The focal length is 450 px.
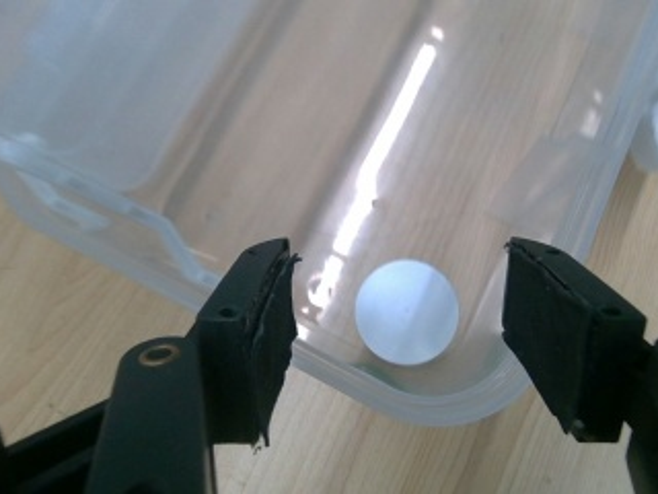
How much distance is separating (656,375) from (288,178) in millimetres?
204

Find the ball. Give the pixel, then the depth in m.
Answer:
(408, 311), 0.221 m

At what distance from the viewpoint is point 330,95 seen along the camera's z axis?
0.826 feet

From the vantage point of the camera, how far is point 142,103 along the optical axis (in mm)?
266

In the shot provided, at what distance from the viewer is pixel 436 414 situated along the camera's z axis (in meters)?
0.13

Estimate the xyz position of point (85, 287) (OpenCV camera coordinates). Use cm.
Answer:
(-13.1, 2.2, 24.8)

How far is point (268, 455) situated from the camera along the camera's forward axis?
0.718 feet

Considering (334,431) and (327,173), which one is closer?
(334,431)

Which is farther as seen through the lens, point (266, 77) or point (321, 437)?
point (266, 77)

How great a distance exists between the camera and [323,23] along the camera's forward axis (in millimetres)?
261

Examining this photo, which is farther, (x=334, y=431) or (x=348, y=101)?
(x=348, y=101)

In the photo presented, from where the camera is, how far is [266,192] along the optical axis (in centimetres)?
24.5

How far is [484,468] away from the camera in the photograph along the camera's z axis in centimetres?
20.5

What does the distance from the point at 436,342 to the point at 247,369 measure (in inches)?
6.43

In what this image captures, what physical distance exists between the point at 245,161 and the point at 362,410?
146 mm

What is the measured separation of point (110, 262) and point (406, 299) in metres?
0.16

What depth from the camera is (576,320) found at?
0.239 feet

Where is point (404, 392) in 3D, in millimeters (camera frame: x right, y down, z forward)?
(37, 71, 216)
